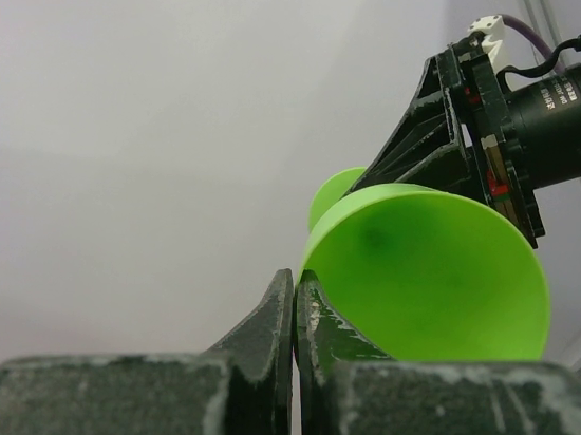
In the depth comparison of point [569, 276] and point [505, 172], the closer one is point [505, 172].
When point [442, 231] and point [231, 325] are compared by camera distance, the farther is point [231, 325].
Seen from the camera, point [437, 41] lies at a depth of 632mm.
